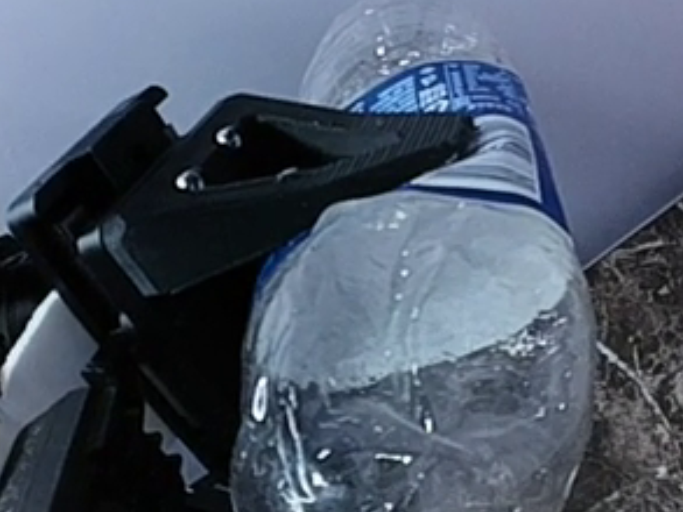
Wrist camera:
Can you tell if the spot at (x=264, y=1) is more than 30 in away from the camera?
No

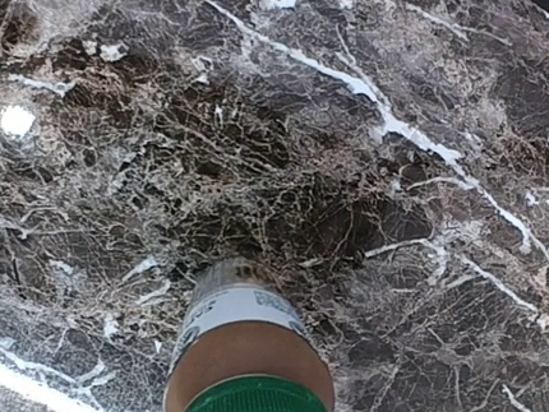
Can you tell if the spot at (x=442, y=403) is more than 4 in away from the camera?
Yes

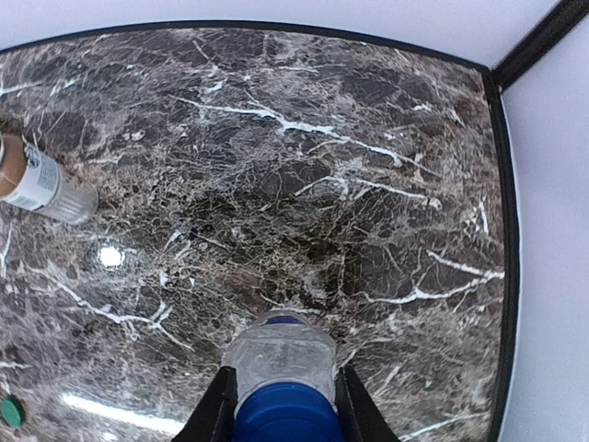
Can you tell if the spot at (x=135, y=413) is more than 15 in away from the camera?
No

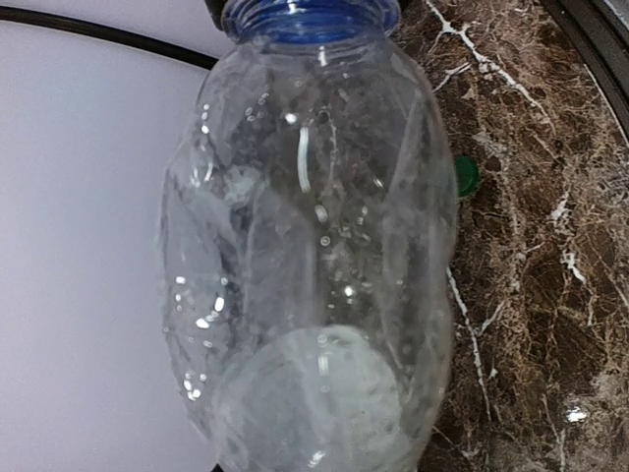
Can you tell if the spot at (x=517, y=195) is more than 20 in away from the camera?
No

